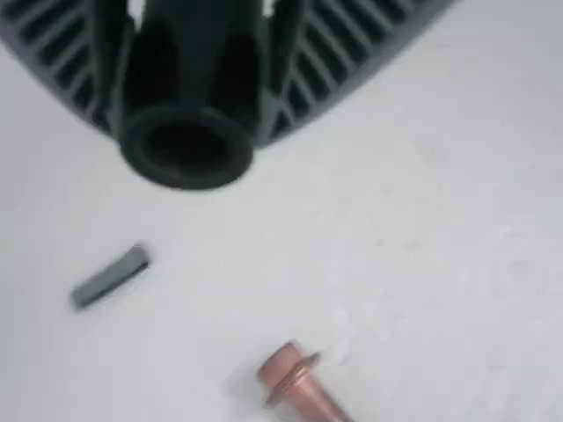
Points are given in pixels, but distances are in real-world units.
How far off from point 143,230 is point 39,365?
0.355ft

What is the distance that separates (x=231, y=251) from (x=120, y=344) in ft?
0.30

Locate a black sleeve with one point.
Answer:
(185, 155)

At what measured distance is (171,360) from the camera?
0.870 ft

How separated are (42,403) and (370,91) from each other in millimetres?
289

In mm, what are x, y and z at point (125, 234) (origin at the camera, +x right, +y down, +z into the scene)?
(-92, 18, 245)

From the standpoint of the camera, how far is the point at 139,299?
25.4 centimetres

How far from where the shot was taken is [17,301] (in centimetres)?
24.2

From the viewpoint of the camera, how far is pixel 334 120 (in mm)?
254

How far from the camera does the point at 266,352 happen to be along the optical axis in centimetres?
27.5

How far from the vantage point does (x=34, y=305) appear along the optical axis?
244 millimetres

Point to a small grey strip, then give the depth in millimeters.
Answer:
[111, 277], 249 millimeters

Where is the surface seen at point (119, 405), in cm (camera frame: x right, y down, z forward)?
(-10.4, 13.3, 26.5)

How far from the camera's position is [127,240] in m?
0.25

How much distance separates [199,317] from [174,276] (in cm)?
3.3

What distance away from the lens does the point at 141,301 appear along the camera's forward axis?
0.25 meters
